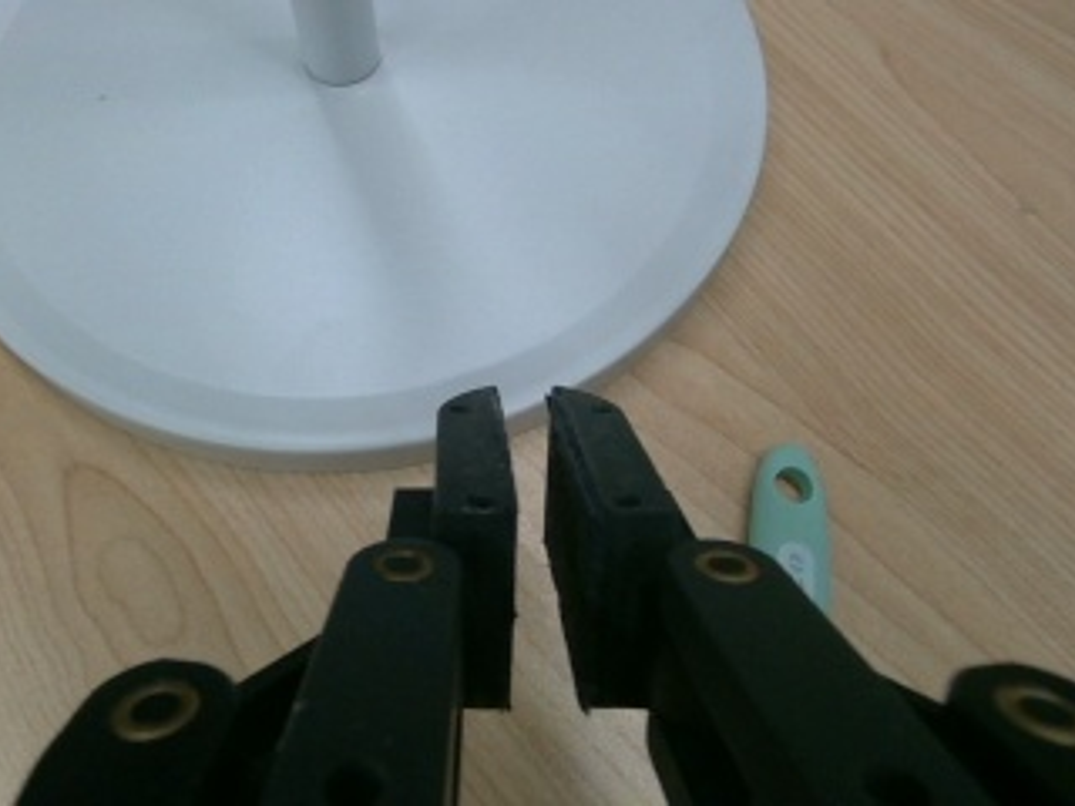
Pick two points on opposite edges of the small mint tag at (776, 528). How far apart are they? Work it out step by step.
True size ≈ 1.6 cm
Opposite edges: (747, 528), (828, 528)
Size in pixels = 828 - 747 = 81 px
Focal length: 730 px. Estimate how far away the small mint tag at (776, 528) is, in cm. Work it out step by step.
Distance = focal length * true size / size in pixels = 730 * 1.6 / 81 = 14.4 cm
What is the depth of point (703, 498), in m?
0.15
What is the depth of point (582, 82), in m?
0.18
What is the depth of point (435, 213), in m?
0.17
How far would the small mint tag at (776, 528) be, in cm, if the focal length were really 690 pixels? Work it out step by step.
Distance = focal length * true size / size in pixels = 690 * 1.6 / 81 = 13.6 cm
